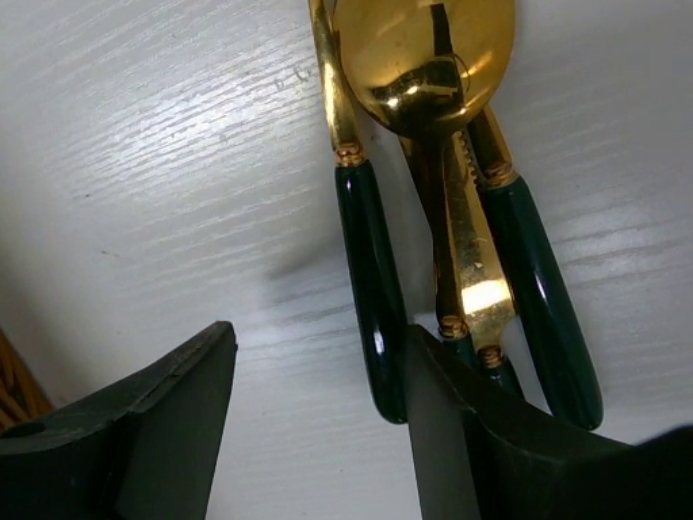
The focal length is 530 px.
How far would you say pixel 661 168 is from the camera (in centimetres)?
13.1

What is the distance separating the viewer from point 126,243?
0.17m

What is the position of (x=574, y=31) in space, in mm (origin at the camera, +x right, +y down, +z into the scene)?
(52, -52, 122)

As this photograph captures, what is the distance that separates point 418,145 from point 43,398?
0.17m

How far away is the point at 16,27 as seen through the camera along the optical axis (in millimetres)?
142

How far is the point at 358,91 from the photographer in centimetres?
12.3

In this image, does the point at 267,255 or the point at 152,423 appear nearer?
the point at 152,423

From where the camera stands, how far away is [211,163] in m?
0.15

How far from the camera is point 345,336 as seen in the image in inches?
6.52

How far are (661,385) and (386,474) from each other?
0.09 m

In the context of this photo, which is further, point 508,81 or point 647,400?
point 647,400

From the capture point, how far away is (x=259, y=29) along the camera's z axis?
0.13 metres

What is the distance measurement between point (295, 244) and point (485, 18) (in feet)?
0.25

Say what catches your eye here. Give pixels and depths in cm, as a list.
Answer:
- shiny gold spoon bowl [422,27]: 11.5 cm
- piled cutlery [459,224]: 13.8 cm

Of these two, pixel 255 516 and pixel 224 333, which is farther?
pixel 255 516

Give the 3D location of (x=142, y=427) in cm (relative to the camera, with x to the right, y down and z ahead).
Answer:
(-3.1, 2.6, 8.0)

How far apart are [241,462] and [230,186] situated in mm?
107

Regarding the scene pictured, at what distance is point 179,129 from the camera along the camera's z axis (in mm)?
146
